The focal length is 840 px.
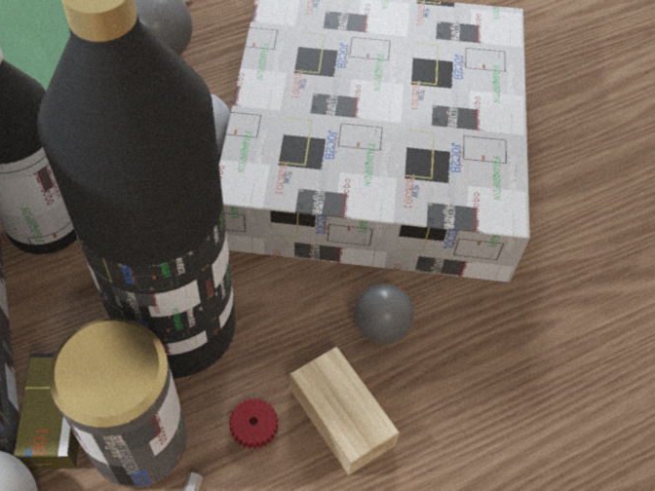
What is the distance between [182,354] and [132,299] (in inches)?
3.16

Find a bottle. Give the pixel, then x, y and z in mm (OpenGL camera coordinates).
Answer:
(6, 142), at (-206, 66, -526)

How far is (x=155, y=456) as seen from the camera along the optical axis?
0.508 meters

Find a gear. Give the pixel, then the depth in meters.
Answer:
[256,431], 0.561 meters

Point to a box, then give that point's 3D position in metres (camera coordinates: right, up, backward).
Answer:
(43,423), at (-0.185, -0.116, -0.537)

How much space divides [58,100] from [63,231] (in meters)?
0.260

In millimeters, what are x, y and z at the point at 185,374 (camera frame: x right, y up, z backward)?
(-100, -91, -585)

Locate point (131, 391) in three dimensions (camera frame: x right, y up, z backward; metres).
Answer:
(-0.107, -0.080, -0.453)

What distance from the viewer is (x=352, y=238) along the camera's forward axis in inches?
24.14

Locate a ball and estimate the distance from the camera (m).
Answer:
(384, 314), 0.578 m

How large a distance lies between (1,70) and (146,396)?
225 millimetres

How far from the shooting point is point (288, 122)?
0.636 m

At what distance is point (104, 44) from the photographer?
0.355 m

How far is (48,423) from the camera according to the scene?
537mm

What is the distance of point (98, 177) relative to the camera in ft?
1.281

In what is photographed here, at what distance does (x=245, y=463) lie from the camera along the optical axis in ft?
1.831

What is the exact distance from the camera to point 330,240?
2.029 ft

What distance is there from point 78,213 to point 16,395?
206 millimetres
